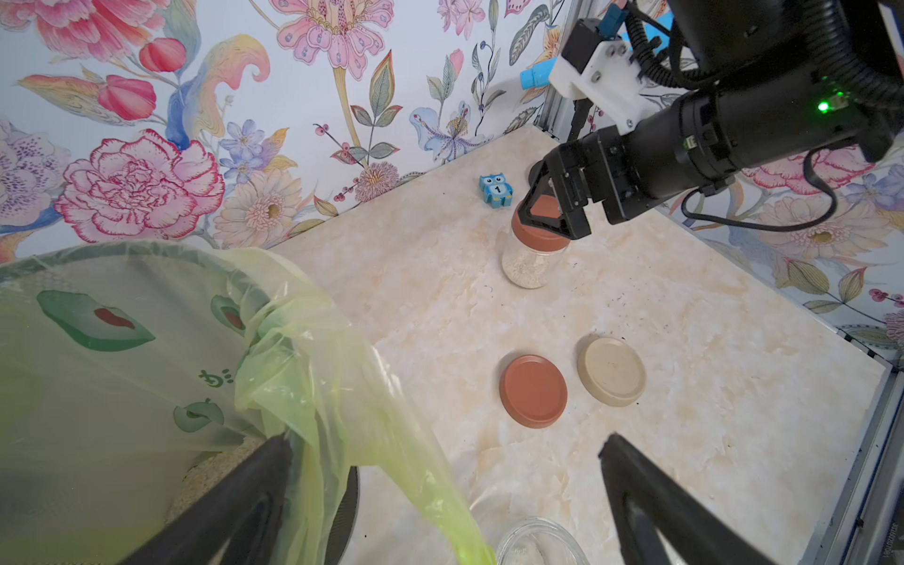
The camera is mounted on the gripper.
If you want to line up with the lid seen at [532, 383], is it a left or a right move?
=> Right.
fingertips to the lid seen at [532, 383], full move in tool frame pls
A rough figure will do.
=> 4 inches right, 8 inches down, 9 inches forward.
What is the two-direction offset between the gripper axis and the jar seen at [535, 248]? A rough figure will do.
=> 5 inches right, 3 inches down.
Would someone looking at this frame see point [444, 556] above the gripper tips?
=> No.
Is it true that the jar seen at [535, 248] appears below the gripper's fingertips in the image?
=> No.
